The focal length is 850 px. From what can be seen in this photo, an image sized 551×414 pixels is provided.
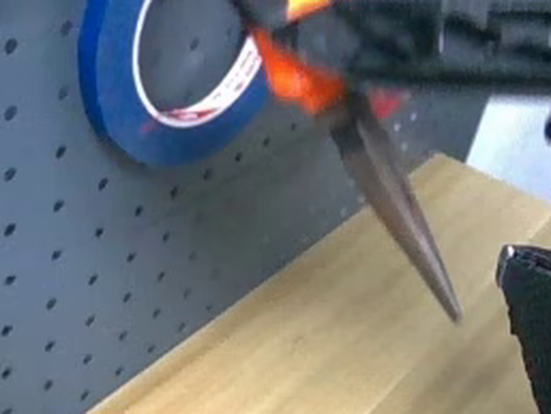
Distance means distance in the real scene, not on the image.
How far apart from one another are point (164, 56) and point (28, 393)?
0.521 ft

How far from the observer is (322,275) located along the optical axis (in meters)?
0.525

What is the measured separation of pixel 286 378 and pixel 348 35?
0.275 meters

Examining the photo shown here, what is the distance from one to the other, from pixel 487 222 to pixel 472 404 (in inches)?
7.06

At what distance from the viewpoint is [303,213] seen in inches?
20.22

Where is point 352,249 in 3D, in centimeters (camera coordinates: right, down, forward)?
(4.7, 2.7, 55.1)

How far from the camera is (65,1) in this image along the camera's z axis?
26.9cm

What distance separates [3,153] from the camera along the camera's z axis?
27.7 cm

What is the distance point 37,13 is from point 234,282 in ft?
0.805

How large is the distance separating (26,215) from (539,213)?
0.428 metres

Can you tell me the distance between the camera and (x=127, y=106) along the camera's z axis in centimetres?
30.5

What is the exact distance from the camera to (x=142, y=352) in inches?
16.81

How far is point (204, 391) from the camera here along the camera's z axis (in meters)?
0.431

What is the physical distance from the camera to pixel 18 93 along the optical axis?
0.888 ft

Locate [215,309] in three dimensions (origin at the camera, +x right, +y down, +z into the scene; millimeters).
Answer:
(-35, 57, 473)

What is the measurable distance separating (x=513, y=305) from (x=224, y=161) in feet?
0.982

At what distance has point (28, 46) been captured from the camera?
26.5 centimetres

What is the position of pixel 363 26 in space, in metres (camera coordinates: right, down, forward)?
(0.020, -0.043, 0.205)
